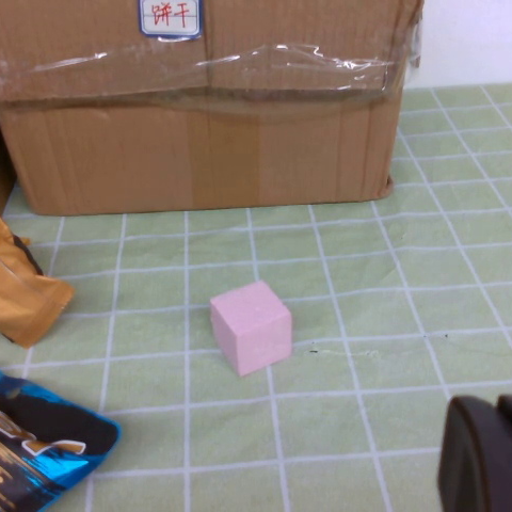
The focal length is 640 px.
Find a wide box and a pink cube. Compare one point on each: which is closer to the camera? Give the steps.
Wide box: pixel (272, 109), depth ≈ 45.6 cm
Pink cube: pixel (251, 319), depth ≈ 37.0 cm
Depths: 37.0 < 45.6
Closer: pink cube
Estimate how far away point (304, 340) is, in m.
0.404
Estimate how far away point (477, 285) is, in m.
0.442
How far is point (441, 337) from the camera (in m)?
0.404
